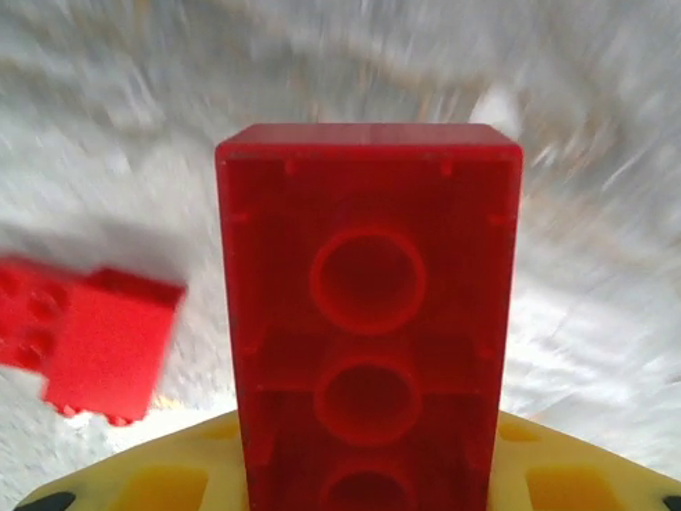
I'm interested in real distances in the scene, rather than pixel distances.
Straight-line distance, the spot at (447,57) to the spot at (337,27): 4.3 centimetres.
The direct distance between the spot at (262,90) and the spot at (38,272) works out to 9.6 centimetres.
Seen from the camera, the spot at (146,374) lies further off than the spot at (235,418) by about 8.7 centimetres.
In camera coordinates, the spot at (262,90) has a depth of 19.2 centimetres.
Relative to the camera, the spot at (38,272) sits at a depth of 17.8 centimetres.
The spot at (447,57) sits 20.0 centimetres from the camera.
The range from the camera to the spot at (32,328) is 17.5 centimetres.
From the viewpoint of this photo, the spot at (337,27) is 19.2 centimetres away.
